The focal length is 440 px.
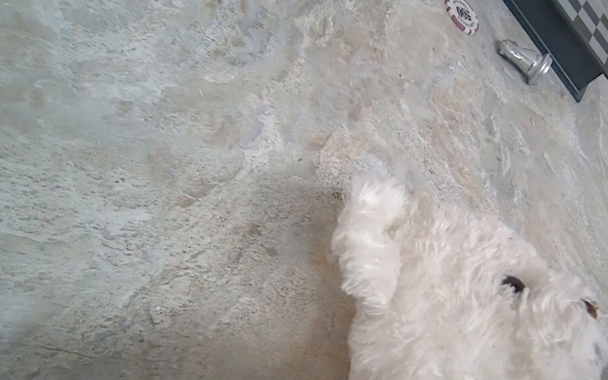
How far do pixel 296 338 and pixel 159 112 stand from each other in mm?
123

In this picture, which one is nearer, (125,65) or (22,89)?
(22,89)

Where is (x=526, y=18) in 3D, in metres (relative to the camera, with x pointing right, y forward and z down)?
(0.248, 0.501, -0.174)

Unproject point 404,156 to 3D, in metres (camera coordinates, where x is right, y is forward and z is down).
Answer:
(0.071, 0.311, -0.020)

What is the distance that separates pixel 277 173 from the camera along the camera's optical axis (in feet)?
0.838

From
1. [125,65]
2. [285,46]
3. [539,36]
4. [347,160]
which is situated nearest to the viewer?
[125,65]

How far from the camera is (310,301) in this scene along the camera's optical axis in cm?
22.5

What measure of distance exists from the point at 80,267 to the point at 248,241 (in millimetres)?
71

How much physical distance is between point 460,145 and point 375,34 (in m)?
0.102

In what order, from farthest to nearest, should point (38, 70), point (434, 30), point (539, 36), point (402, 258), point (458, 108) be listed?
point (539, 36)
point (434, 30)
point (458, 108)
point (38, 70)
point (402, 258)

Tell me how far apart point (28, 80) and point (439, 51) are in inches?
11.75

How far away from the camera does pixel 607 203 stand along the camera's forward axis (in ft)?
1.415

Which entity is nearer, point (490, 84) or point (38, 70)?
point (38, 70)

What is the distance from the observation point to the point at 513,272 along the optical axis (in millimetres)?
167

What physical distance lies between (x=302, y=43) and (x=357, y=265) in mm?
184

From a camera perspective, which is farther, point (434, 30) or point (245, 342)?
point (434, 30)

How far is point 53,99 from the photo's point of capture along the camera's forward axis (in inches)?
8.69

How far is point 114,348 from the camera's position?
17.9 centimetres

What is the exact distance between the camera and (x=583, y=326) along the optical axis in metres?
0.148

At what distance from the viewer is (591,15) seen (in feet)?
1.717

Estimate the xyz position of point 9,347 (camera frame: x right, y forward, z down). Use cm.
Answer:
(-10.2, 16.6, 5.3)

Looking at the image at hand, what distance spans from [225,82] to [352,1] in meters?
0.147

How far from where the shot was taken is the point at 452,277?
16.7 centimetres
